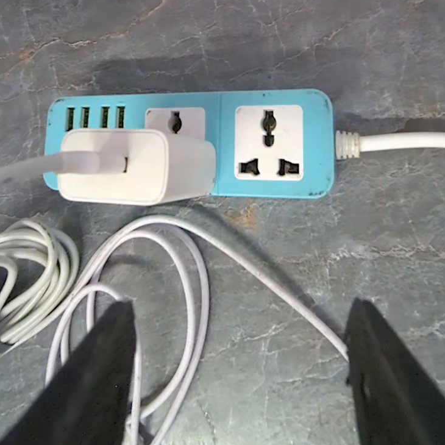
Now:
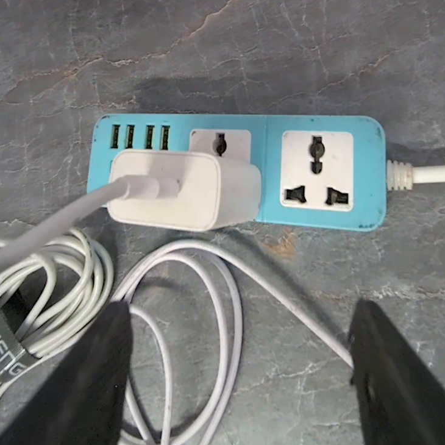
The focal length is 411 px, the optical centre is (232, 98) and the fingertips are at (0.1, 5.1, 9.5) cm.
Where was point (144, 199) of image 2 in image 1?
[87, 174]
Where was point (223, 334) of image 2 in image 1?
[190, 304]
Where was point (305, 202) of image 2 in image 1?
[258, 174]
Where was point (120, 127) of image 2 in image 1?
[75, 110]
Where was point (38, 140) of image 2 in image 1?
out of view
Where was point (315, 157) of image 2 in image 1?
[267, 131]
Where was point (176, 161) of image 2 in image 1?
[122, 138]
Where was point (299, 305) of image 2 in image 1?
[264, 271]
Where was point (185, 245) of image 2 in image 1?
[150, 221]
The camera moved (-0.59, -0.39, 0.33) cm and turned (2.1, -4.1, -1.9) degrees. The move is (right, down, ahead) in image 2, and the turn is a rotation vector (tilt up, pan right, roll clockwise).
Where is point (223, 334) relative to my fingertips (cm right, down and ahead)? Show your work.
In image 1: (190, 304)
Lens distortion: small, but non-square pixels can throw off triangulation
Depth ≈ 21.1 cm
Right of the camera ≈ -0.5 cm
Down from the camera ≈ 11.3 cm
Offset = (right, down, depth) − fingertips = (-0.5, 11.3, 21.1) − (0.1, 5.1, 9.5) = (-0.6, 6.2, 11.6) cm
Between the fingers? no
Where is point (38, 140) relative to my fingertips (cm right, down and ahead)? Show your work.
In image 1: out of view, so can't triangulate
Depth ≈ 28.5 cm
Right of the camera ≈ -13.5 cm
Down from the camera ≈ 2.7 cm
Offset = (right, down, depth) − fingertips = (-13.5, 2.7, 28.5) − (0.1, 5.1, 9.5) = (-13.6, -2.4, 19.0) cm
Between the fingers? no
